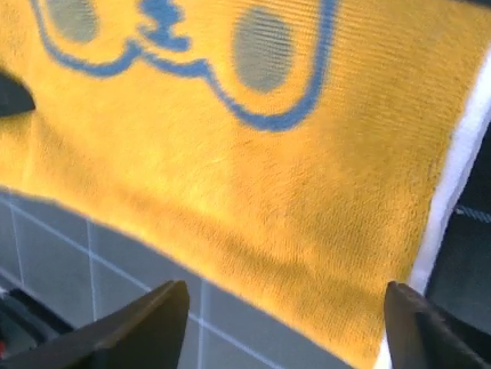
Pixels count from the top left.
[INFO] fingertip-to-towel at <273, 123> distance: 6.4 cm
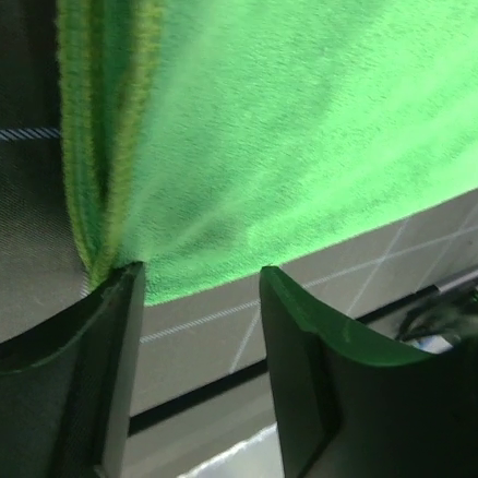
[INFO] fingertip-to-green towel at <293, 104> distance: 6.4 cm
